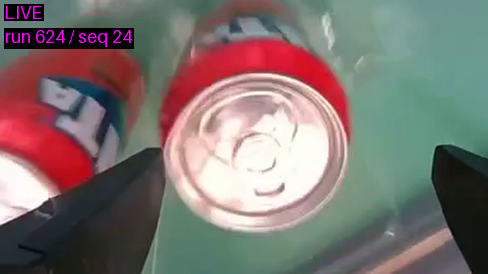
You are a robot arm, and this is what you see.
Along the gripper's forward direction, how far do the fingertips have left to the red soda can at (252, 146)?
2.0 cm.

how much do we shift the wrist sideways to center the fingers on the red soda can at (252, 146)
Left by 1.6 cm.

